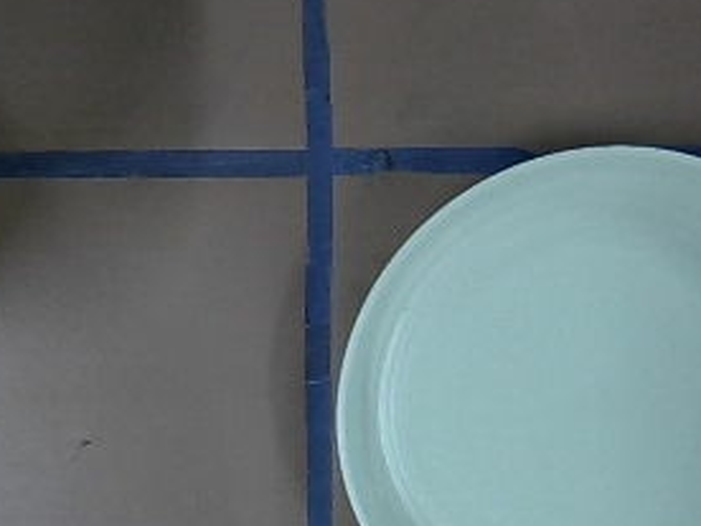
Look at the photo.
Any idea how far the spot at (643, 1) is from the spot at (138, 141) in cm? Leave out the unit.
19.4
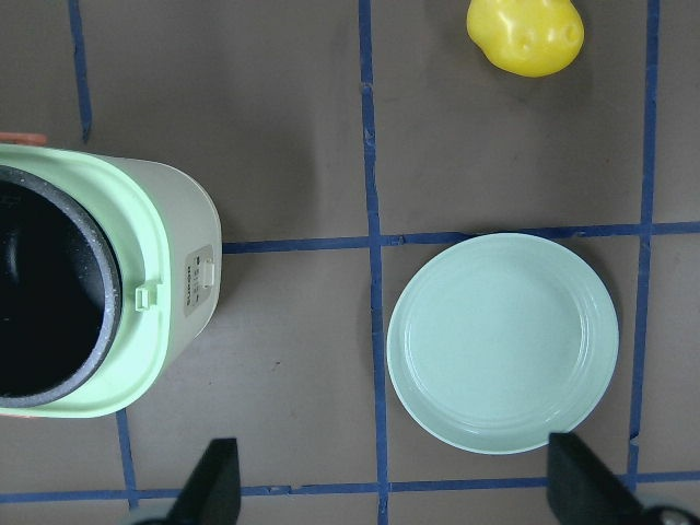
Any idea how far the spot at (415, 491) is from the spot at (46, 243) in cm? Leave out the unit.
39.3
